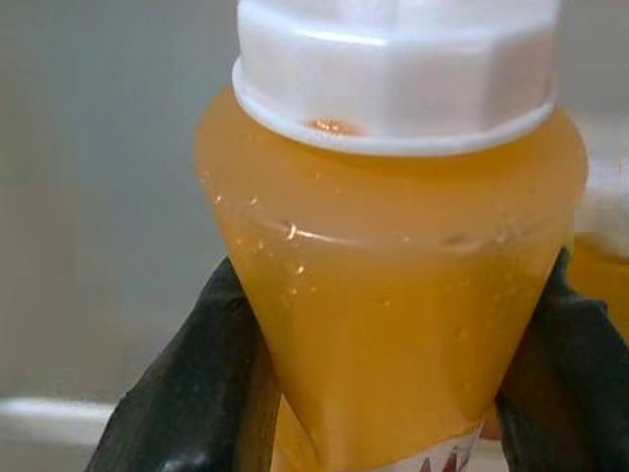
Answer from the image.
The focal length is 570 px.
How far apart, point to point, are the surface at (496, 134) and the orange bottle at (393, 269)?
Looks like 18 mm.

How far into the scene is the surface at (274, 346), counting from the camera?
Looks like 71 mm.

Tell me how far into the scene the orange bottle at (393, 269) sits, measured from the camera.
55 mm, roughly.

depth from camera for the surface at (245, 51)
Roughly 62 mm from the viewpoint.

